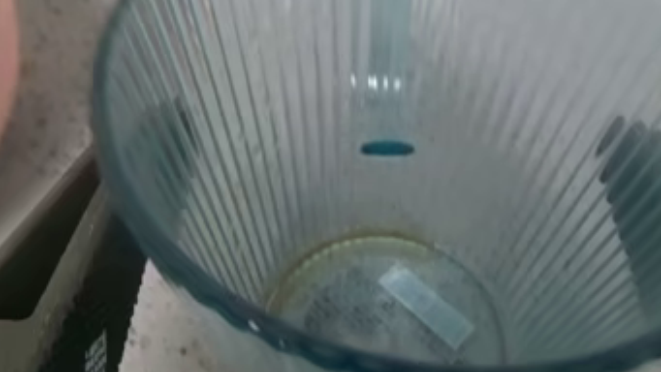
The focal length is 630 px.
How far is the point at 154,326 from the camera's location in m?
0.17

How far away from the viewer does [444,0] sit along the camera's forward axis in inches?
4.63

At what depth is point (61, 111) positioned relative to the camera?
210mm

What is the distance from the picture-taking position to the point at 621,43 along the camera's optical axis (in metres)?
0.10

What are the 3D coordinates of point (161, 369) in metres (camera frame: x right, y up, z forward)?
(-0.043, -0.046, 0.162)

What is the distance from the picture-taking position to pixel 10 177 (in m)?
0.20

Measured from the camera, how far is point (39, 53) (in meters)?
0.23

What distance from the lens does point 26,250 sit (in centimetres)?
8.6

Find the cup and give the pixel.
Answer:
(448, 136)

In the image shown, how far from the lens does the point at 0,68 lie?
0.508 ft

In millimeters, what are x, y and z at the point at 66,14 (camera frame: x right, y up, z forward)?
(-100, 65, 237)
